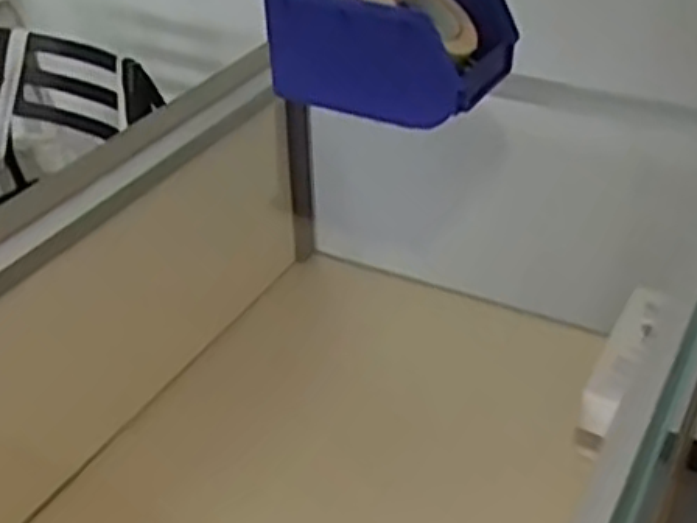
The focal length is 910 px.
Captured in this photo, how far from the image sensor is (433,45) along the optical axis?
0.774 metres

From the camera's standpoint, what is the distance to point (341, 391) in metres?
1.220

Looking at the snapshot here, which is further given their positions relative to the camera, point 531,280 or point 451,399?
point 451,399

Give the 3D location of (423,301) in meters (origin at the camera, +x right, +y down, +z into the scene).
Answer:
(0.094, 0.050, 1.139)

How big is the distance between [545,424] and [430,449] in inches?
6.36

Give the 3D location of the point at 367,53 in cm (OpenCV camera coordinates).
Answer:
(1.7, -18.1, 80.7)

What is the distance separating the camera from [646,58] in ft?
2.736

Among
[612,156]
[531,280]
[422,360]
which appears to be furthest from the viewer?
[422,360]

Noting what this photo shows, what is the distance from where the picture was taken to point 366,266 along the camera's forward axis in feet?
3.767

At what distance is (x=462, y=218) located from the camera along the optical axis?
104.0cm

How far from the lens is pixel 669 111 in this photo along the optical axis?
2.763 ft

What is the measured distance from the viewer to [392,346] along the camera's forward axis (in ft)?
3.873

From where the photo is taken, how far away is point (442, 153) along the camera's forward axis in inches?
39.40

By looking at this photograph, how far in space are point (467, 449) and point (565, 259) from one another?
326 millimetres

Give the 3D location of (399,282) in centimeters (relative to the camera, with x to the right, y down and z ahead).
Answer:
(6.3, 2.6, 113.8)

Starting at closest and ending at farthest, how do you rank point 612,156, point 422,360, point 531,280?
1. point 612,156
2. point 531,280
3. point 422,360

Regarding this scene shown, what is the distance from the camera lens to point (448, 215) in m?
1.046

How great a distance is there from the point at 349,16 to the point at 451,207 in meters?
0.304

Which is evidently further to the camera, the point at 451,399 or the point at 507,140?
the point at 451,399

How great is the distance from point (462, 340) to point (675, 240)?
31.1 cm

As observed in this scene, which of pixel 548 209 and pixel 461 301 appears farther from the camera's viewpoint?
pixel 461 301

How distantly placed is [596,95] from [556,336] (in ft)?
1.033

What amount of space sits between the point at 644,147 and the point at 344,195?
1.184 feet
